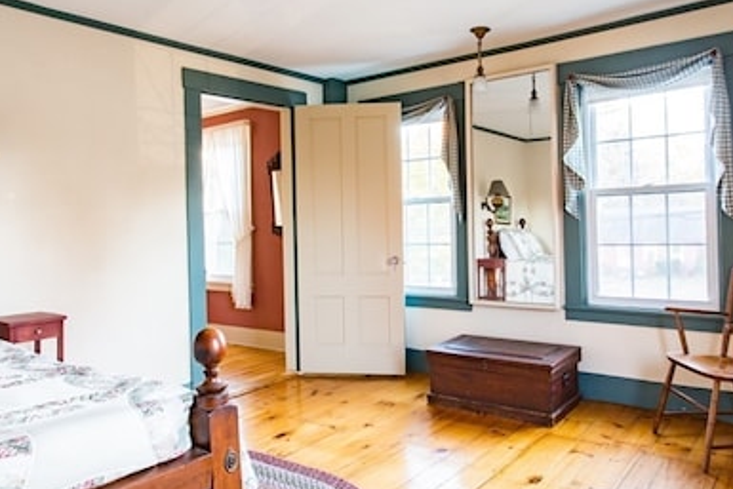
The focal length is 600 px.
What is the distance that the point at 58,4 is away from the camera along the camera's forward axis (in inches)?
135

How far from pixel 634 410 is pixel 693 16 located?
2.40 metres

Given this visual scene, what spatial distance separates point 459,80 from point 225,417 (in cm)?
340

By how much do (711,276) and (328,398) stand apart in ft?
8.39

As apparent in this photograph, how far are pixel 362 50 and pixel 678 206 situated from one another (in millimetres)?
2379

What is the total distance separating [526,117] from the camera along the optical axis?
410 centimetres

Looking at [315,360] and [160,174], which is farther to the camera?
[315,360]

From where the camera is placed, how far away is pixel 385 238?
15.0ft

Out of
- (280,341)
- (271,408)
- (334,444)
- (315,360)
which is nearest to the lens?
(334,444)

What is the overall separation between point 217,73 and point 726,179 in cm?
337

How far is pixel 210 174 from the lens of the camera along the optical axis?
20.3 ft

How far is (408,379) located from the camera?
457 cm

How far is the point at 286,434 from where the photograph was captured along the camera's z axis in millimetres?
3480

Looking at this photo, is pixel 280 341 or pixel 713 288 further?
pixel 280 341

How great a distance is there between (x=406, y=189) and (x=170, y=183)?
1.79 metres

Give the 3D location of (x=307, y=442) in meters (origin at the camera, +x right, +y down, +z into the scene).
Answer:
(-0.31, 1.08, 3.34)

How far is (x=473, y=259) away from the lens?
172 inches

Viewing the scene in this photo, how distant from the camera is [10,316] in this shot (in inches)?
129

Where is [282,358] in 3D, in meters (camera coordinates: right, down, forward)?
(-0.73, 1.01, 5.39)

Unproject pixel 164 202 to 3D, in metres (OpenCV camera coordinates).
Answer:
(-1.31, -0.28, 4.02)

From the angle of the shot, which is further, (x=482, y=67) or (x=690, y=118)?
(x=482, y=67)

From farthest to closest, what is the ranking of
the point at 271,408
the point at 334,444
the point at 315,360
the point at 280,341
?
the point at 280,341 → the point at 315,360 → the point at 271,408 → the point at 334,444

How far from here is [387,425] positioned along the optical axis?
3555mm
